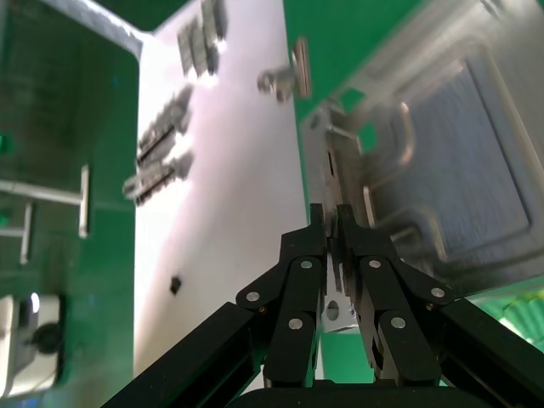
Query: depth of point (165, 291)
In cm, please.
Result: 66.3cm
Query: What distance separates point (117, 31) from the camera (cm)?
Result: 86.9cm
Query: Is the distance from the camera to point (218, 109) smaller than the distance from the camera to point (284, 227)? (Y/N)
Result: N
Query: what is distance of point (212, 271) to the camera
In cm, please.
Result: 59.6cm
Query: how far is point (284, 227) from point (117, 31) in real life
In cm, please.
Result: 65.9cm
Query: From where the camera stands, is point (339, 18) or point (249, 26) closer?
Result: point (339, 18)
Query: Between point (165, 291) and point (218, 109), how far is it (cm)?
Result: 33.6cm
